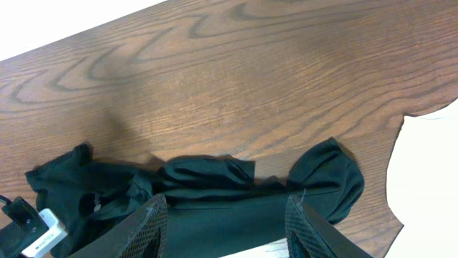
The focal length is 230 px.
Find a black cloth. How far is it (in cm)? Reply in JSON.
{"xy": [226, 210], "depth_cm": 37.9}
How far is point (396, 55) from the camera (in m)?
0.366
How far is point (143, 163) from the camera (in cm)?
43.8
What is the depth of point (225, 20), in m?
0.439
